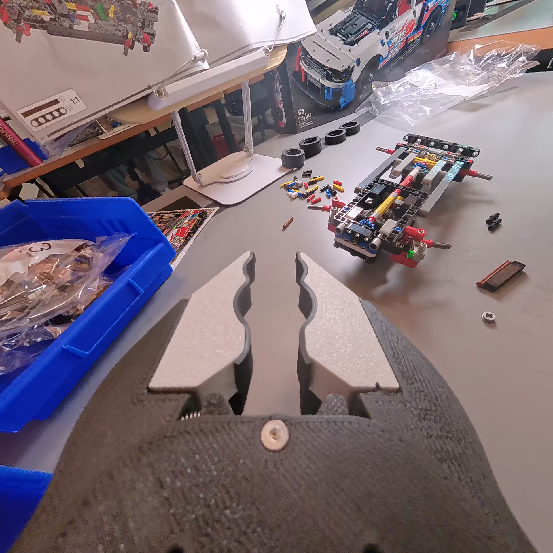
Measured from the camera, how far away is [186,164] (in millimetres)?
2260

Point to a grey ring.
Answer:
[489,316]

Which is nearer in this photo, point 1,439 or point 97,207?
point 1,439

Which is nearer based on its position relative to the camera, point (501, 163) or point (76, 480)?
point (76, 480)

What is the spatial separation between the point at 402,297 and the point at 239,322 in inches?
7.03

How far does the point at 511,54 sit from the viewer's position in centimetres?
43.3

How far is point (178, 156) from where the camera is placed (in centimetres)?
242.6

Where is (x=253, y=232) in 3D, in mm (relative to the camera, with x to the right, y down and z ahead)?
(-34, -64, 335)

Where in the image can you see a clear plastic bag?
(449, 80)

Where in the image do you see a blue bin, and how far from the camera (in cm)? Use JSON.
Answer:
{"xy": [74, 268], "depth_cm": 25.5}

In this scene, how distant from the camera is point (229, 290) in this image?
99 millimetres

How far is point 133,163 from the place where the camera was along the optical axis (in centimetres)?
173.6

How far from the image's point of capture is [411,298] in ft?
0.677

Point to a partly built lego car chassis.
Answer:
[398,203]

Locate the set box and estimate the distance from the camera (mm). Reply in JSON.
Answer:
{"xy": [359, 59], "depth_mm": 505}

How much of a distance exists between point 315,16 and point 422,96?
0.259 m

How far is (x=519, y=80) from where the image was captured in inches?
18.28

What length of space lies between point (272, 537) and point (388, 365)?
4.9 centimetres

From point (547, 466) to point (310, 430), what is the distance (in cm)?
16.8

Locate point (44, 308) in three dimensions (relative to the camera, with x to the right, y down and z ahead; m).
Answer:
(-0.199, 0.028, 0.199)

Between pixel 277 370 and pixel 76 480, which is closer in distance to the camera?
pixel 76 480

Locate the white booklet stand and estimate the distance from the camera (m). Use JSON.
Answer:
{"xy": [231, 170], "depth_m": 0.483}

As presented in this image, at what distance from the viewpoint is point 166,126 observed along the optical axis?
61.09 inches
